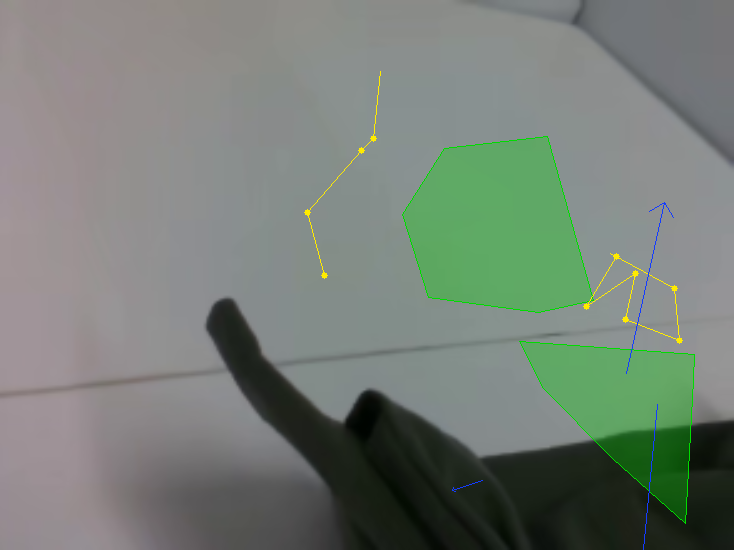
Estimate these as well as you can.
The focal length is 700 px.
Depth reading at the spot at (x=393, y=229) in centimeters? 52.5
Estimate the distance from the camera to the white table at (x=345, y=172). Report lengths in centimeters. 56.1
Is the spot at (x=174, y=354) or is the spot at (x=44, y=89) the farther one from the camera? spot at (x=44, y=89)
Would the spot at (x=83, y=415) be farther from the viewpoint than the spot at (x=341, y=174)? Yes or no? no
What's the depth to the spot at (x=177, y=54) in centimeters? 60.8
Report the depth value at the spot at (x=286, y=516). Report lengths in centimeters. 32.8
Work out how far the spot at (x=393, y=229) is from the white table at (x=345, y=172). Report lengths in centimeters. 7.1
